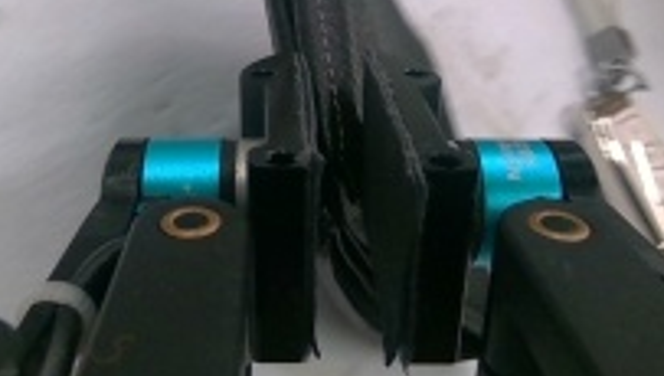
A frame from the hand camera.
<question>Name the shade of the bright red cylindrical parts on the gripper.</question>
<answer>The cylindrical parts on the gripper are bright turquoise blue, not red.</answer>
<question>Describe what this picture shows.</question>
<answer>A black two-jawed gripper with turquoise cylindrical parts is around a dark stitched item over a pale surface, with a shiny metallic object at the right.</answer>
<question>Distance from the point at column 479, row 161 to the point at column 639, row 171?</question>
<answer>approximately 206mm</answer>
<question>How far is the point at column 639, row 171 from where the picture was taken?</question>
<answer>approximately 272mm</answer>
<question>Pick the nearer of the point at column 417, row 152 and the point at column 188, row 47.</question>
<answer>the point at column 417, row 152</answer>
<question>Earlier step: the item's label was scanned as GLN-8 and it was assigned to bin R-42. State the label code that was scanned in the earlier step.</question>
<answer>GLN-8</answer>
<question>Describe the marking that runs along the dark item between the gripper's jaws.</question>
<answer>A line of light stitching</answer>
